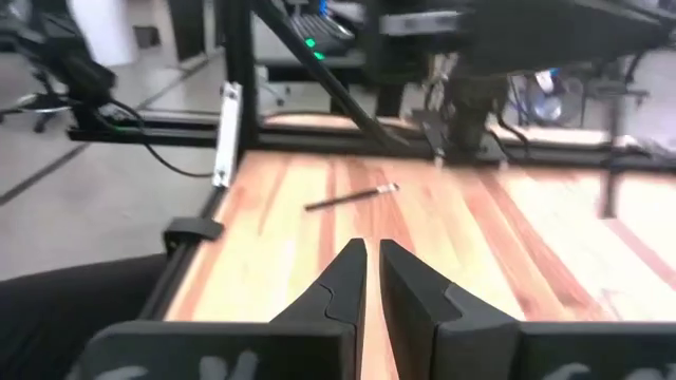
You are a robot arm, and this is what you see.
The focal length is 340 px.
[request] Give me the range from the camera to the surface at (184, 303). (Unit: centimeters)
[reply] 30.1
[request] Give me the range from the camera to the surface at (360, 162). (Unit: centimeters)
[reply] 54.2
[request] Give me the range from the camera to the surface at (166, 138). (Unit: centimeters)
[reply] 54.3
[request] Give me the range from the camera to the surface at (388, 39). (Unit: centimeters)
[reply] 19.2
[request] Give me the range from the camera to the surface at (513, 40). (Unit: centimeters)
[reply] 16.2
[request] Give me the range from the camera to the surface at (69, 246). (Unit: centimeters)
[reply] 149.4
